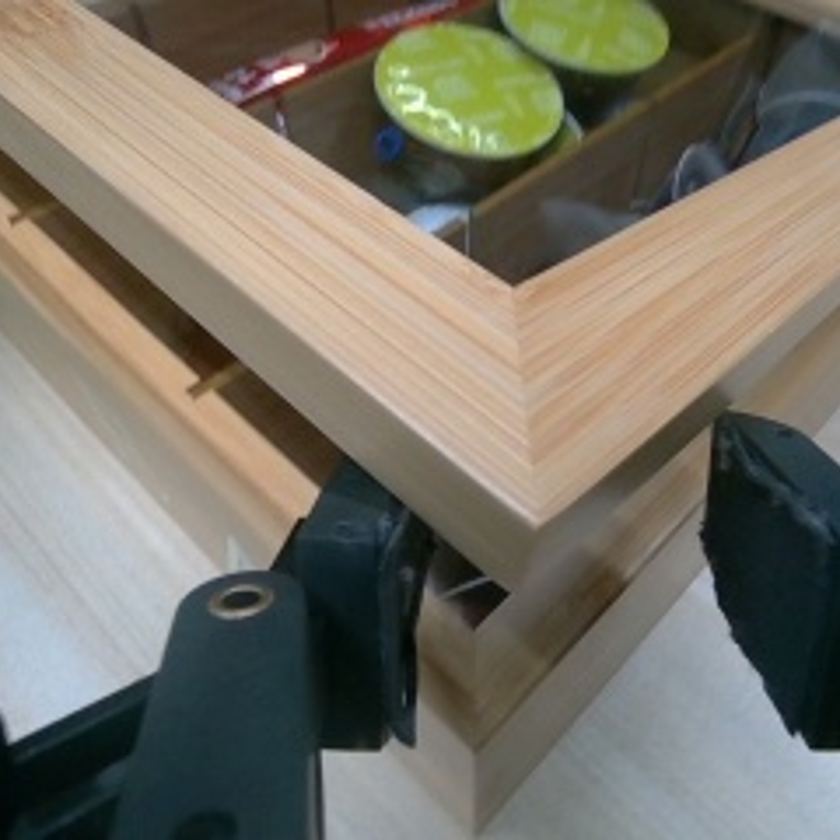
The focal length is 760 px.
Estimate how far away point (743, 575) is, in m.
0.086
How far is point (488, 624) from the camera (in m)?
0.090
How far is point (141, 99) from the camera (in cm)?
12.0
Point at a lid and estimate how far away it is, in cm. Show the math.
Pixel: (463, 89)
Edges: (380, 62), (560, 121)
Apparent size = sqrt((560 - 380)^2 + (121 - 62)^2) = 189 px
Actual size: about 5.2 cm
Depth = focal length * actual size / apparent size = 760 * 5.2 / 189 = 20.9 cm
